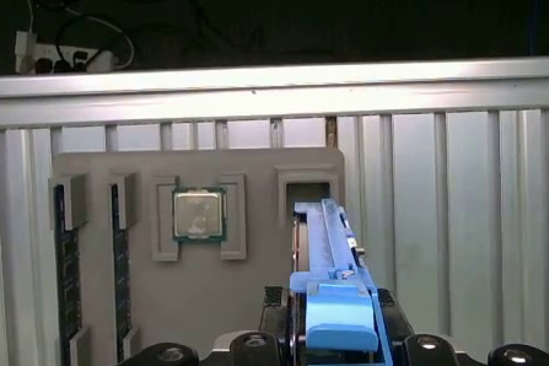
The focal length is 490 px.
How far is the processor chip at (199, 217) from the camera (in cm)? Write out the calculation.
Real size ≈ 3.6 cm
Edges: (199, 188), (199, 240)
Apparent size = 240 - 188 = 52 px
Depth = focal length * real size / apparent size = 490 * 3.6 / 52 = 33.9 cm
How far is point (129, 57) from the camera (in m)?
1.17
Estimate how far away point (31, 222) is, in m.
0.35
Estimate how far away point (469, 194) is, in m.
0.36
